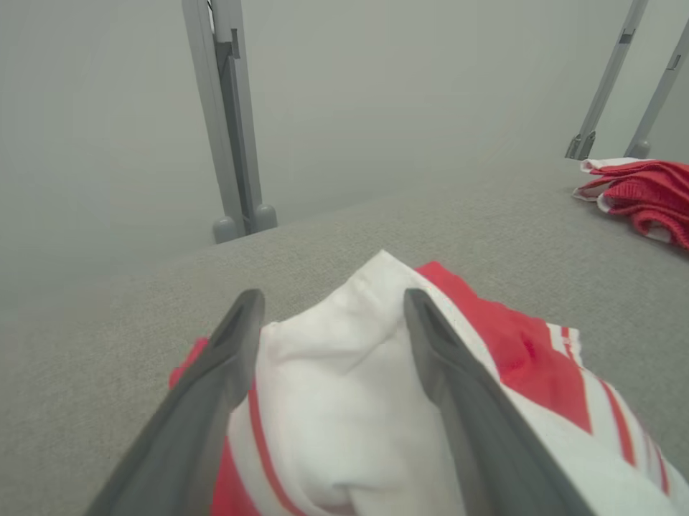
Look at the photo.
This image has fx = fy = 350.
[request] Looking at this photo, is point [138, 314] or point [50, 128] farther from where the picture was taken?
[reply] point [50, 128]
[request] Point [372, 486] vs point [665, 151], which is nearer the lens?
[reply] point [372, 486]
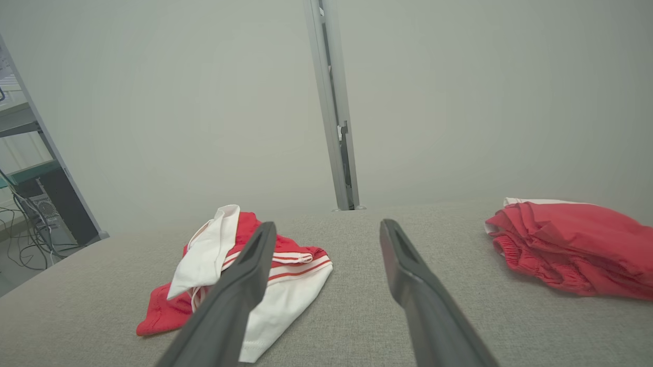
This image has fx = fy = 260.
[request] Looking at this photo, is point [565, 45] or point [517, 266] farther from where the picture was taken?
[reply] point [565, 45]
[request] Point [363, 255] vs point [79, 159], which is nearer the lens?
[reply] point [363, 255]
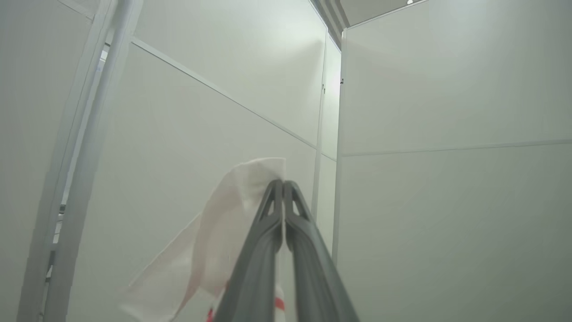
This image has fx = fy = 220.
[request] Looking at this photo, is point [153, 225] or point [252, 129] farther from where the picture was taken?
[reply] point [252, 129]
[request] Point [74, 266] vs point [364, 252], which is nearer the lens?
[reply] point [74, 266]
